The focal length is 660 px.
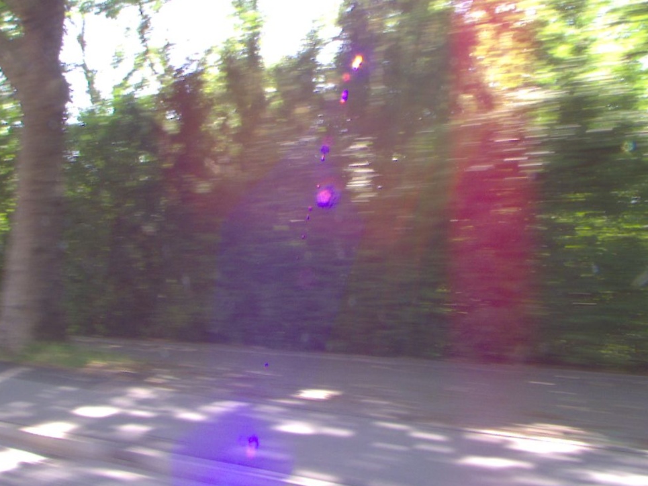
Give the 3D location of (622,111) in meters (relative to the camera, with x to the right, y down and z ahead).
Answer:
(4.26, -1.79, 9.82)

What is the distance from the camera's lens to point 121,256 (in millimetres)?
13987

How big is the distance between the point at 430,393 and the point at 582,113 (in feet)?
15.0

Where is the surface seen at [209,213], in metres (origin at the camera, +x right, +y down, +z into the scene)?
(-2.25, -0.56, 12.79)

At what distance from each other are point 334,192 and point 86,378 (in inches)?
200

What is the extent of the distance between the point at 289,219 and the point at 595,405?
5.67 m

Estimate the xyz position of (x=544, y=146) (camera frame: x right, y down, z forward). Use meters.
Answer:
(3.19, -1.35, 9.90)

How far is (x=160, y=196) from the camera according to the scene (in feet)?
44.3

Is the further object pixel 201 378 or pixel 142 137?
pixel 142 137

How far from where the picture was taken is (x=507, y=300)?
10.1 meters

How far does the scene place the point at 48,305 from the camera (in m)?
10.2

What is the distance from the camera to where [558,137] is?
31.2ft

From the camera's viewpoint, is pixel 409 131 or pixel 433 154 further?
pixel 409 131

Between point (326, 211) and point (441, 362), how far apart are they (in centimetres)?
325

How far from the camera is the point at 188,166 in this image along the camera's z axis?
13.8 m

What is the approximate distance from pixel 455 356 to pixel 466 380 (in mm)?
1888

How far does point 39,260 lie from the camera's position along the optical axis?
1022 cm

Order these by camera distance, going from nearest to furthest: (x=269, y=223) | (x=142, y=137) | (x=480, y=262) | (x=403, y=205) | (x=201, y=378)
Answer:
(x=201, y=378)
(x=480, y=262)
(x=403, y=205)
(x=269, y=223)
(x=142, y=137)

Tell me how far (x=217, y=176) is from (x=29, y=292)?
5.36m

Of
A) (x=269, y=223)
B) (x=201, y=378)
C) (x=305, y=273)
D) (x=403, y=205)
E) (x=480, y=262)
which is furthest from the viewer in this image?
(x=269, y=223)

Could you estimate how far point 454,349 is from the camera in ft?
35.3

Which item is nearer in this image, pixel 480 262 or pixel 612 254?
pixel 612 254

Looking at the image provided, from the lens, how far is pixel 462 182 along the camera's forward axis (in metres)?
9.90
